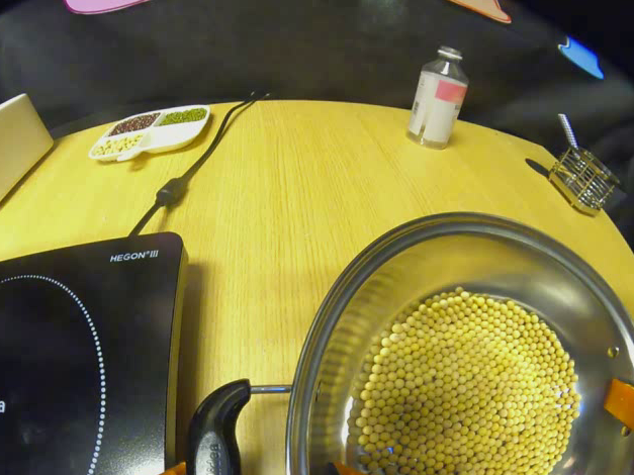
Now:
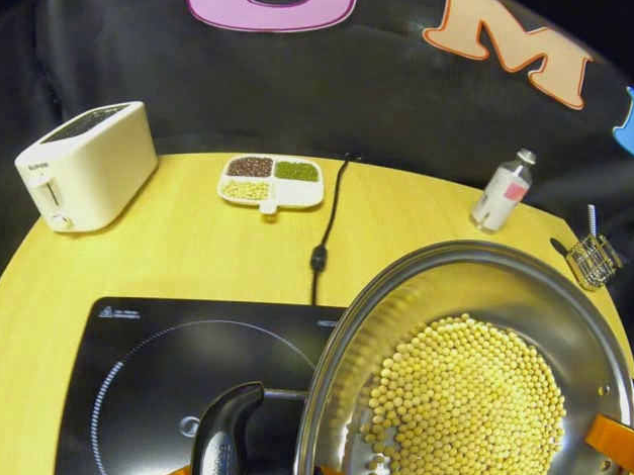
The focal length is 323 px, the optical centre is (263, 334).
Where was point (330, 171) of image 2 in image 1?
[222, 109]
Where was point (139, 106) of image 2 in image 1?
[19, 99]
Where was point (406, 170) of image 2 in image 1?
[326, 99]
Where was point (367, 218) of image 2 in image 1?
[256, 146]
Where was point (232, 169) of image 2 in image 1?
[114, 130]
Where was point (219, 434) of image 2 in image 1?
on the gripper
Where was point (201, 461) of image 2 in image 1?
on the gripper
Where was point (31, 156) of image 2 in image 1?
out of view
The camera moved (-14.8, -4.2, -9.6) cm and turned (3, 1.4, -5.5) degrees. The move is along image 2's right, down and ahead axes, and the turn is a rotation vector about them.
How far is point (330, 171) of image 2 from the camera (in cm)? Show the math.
In image 1: (222, 109)
Lens distortion: too large to triangulate
Depth ≈ 49.6 cm
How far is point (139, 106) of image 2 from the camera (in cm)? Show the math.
In image 1: (19, 99)
Lens distortion: too large to triangulate
Depth ≈ 34.6 cm
